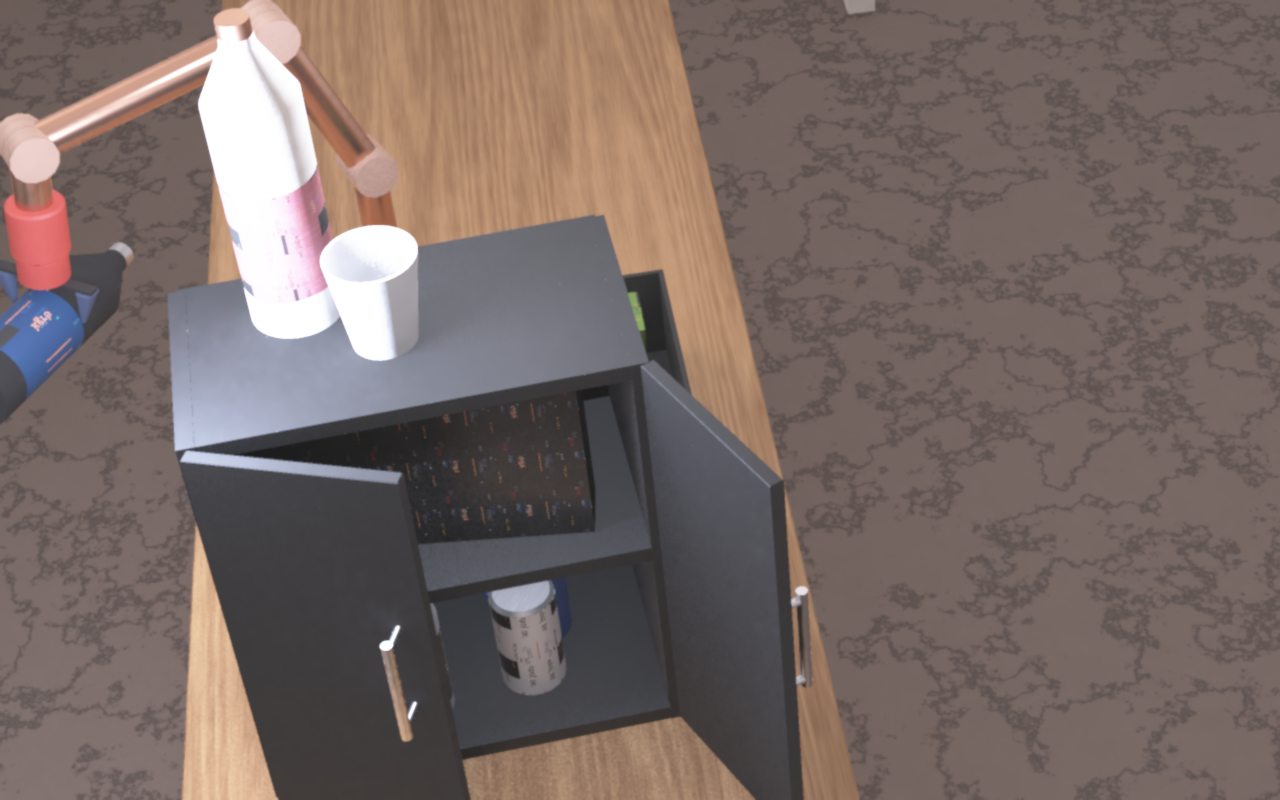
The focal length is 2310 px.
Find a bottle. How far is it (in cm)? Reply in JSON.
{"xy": [55, 325], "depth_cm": 263.3}
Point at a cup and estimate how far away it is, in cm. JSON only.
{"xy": [375, 289], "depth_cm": 200.9}
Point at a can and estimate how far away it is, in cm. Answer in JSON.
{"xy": [528, 637], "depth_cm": 229.6}
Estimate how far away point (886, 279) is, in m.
3.926
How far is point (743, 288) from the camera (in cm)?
394.1
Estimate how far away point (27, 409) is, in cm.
386.0
